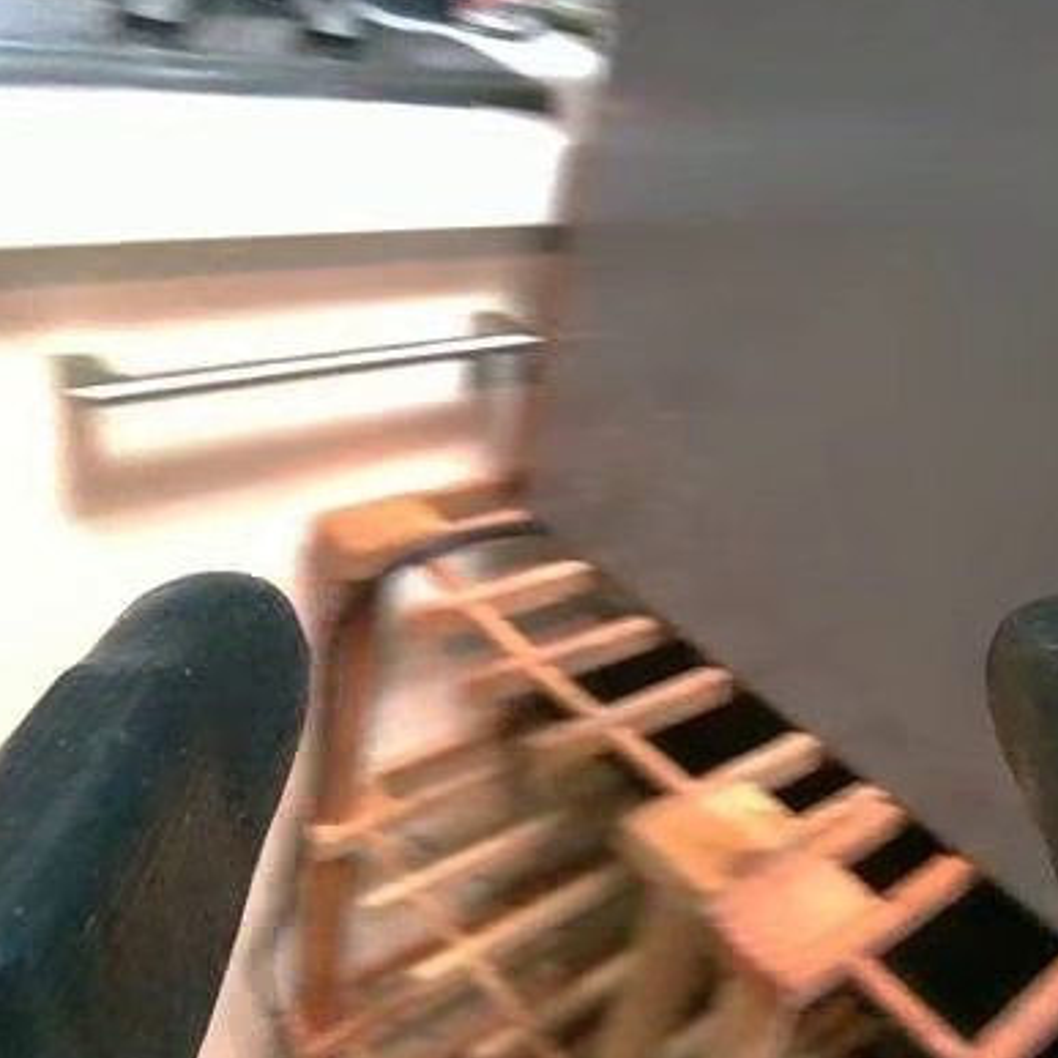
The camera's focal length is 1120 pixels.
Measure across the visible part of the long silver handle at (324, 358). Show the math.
Real size ≈ 19.7 cm
Edge pixels: (60, 384), (539, 338)
Apparent size = sqrt((539 - 60)^2 + (384 - 338)^2) = 481 px
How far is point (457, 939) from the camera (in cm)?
59.9
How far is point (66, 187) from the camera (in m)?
0.344
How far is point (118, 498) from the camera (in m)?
0.423
